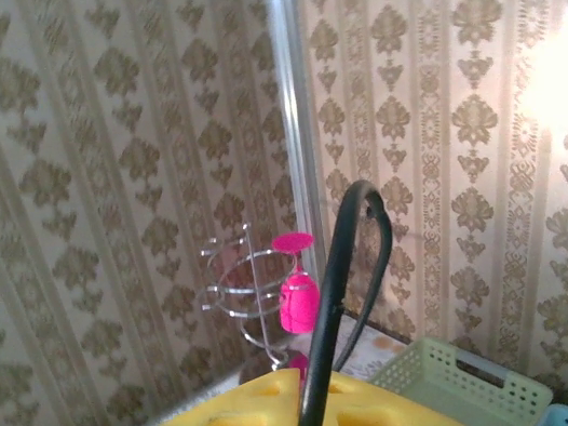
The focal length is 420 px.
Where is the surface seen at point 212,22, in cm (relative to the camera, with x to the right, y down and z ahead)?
(-12.1, -32.1, 72.3)

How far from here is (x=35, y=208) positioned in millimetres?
609

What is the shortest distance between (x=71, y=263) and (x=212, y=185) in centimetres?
26.6

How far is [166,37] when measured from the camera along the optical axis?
2.237 feet

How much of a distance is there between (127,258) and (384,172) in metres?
0.47

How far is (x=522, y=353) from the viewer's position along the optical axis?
2.099 feet

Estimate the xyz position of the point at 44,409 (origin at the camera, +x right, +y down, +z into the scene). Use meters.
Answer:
(-0.381, 0.312, 0.664)

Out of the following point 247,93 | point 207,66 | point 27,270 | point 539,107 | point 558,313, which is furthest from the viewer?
point 247,93

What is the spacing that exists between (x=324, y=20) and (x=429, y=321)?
0.58 m

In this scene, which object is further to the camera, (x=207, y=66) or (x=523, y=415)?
(x=207, y=66)

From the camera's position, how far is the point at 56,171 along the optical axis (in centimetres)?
61.8

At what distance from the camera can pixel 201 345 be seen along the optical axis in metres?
0.83

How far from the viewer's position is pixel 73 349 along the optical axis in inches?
26.65

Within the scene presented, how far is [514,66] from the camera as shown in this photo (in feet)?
1.73

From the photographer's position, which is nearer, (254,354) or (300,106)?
(300,106)

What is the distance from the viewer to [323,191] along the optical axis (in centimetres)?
89.0

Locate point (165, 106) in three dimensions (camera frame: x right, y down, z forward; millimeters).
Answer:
(-193, -173, 701)

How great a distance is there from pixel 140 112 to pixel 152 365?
0.45 metres

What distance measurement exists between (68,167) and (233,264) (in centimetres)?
35.0

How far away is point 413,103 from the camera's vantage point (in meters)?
0.66

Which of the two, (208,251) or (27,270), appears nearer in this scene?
(27,270)

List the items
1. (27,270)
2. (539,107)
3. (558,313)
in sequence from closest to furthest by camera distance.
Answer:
(539,107) → (558,313) → (27,270)

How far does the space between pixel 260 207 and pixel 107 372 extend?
40.8 centimetres
